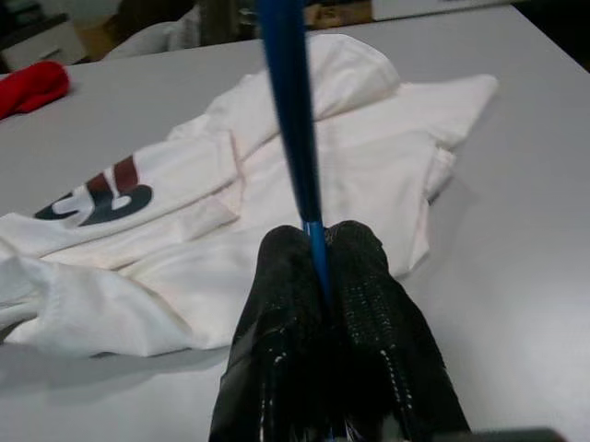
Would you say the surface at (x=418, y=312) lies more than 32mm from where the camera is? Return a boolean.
True
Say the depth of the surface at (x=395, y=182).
260mm.
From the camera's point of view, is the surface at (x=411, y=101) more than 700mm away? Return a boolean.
False
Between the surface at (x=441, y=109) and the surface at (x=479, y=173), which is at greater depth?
The surface at (x=441, y=109).
